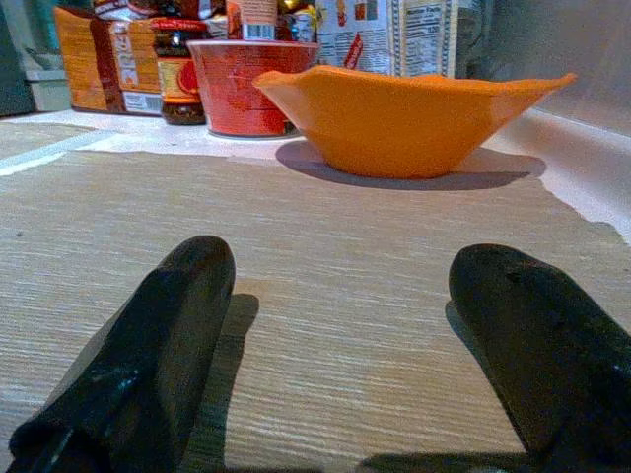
Q: how far away is the point at (461,216) from the camera in this shot
[cm]
A: Maybe 19.2 centimetres.
Q: Which has the larger depth value, the point at (201,163) or the point at (278,326)?
A: Looks like the point at (201,163).
Q: What depth does the camera see the point at (106,304) at (cm)?
A: Depth: 12.0 centimetres.
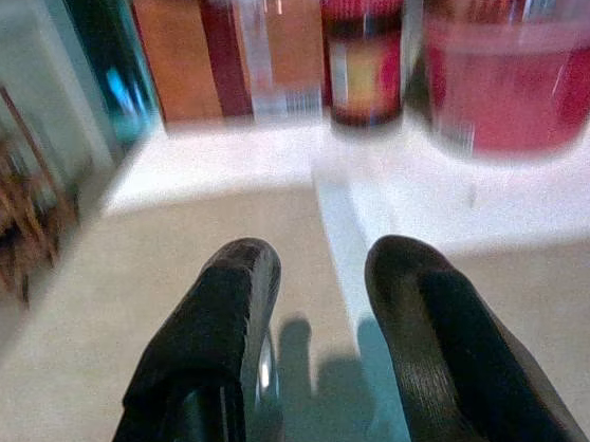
Q: how far away is the point at (261,94) from the camera in this shot
[cm]
A: Maybe 38.3 centimetres.
Q: Which has the larger depth value, the point at (454,272) or the point at (524,247)?
A: Looks like the point at (524,247).
Q: What depth does the camera see the point at (554,304) at (cm)?
A: Depth: 19.3 centimetres.
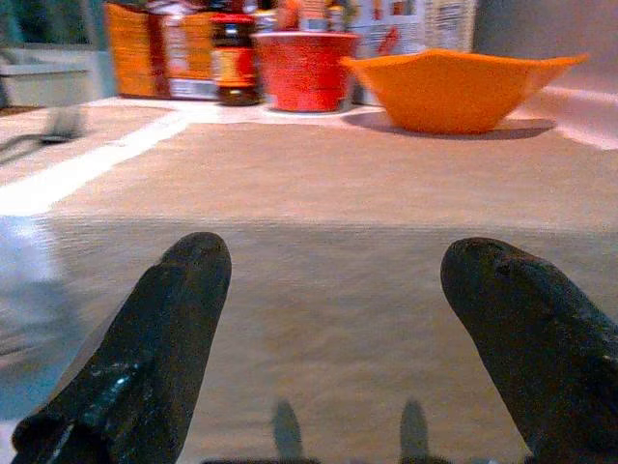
Q: how far away is the point at (451,217) from the camera in this shot
[cm]
A: Maybe 16.7 centimetres.
Q: Which has the larger depth value, the point at (583,309) or the point at (409,363)?
A: Looks like the point at (409,363).
Q: What depth does the camera see the point at (272,41) at (cm)?
A: Depth: 42.0 centimetres.
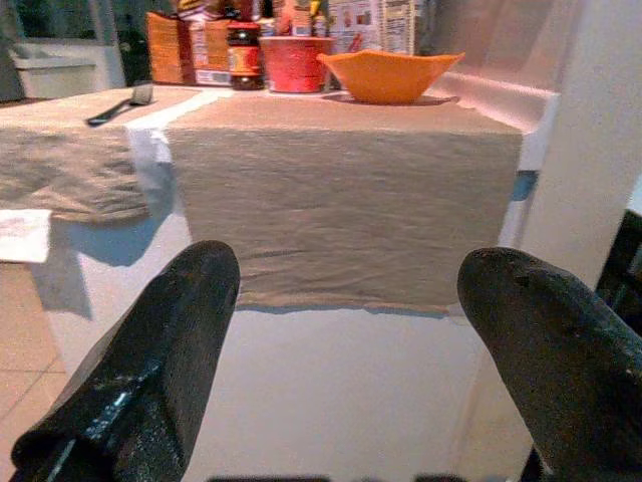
Q: how far away is the point at (273,68) from the camera in this shot
[cm]
A: Maybe 65.6 centimetres.
Q: Which has the larger depth value, the point at (403,425) or the point at (572,283)?
A: Looks like the point at (403,425).
Q: What depth does the camera see the point at (289,223) at (cm)?
A: Depth: 41.9 centimetres.
